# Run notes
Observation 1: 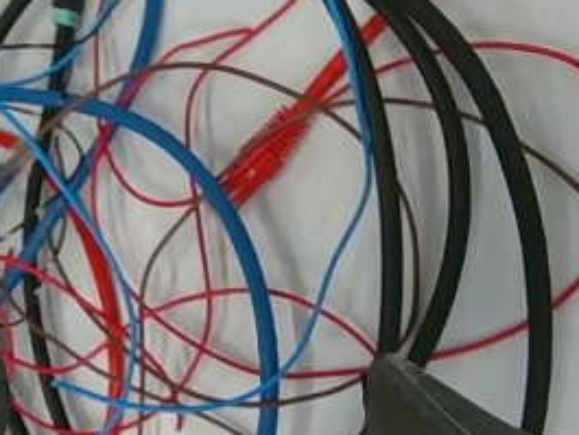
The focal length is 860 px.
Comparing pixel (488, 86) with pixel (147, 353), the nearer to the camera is pixel (488, 86).
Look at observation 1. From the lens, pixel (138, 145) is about 0.308 metres away.
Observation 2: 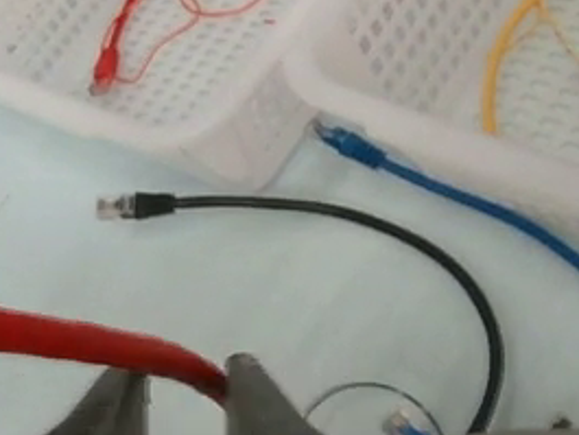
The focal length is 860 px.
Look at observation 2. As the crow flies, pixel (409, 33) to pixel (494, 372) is 0.166 metres.
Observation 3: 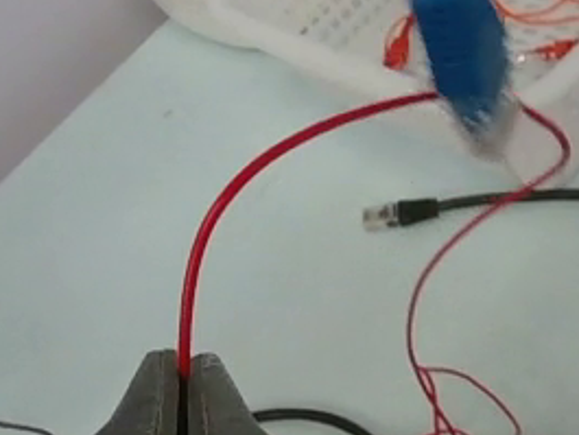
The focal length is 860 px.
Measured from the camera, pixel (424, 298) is 0.462 metres away.
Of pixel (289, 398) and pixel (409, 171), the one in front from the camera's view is pixel (289, 398).
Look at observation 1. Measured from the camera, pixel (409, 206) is 0.270 metres away.
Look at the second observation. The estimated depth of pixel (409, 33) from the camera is 0.426 metres.
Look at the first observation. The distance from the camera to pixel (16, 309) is 0.323 metres.
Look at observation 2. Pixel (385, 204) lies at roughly 0.444 metres from the camera.
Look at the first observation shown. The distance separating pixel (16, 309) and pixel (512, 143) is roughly 0.195 metres.
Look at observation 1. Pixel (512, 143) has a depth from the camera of 0.232 metres.
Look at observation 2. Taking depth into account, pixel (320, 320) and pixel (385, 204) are 0.070 metres apart.
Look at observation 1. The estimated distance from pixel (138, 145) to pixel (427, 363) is 0.128 metres.
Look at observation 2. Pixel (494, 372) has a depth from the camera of 0.371 metres.
